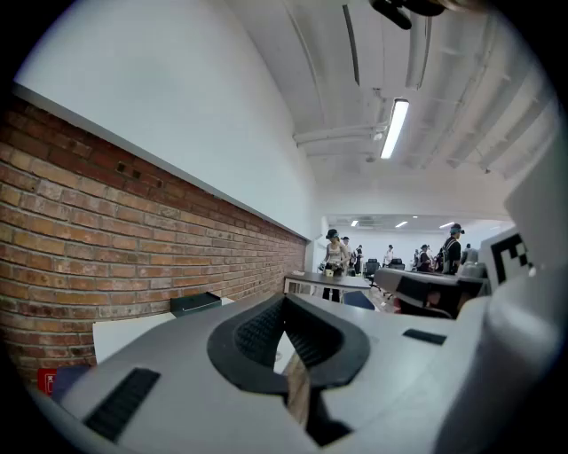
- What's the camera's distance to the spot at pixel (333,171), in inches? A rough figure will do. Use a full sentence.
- The estimated depth of the spot at pixel (333,171) from the camera is 134 inches.
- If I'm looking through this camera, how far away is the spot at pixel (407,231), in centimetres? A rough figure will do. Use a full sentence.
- The spot at pixel (407,231) has a depth from the camera of 488 centimetres.
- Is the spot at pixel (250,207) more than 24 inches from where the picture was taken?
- yes
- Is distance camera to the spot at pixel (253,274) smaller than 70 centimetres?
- no
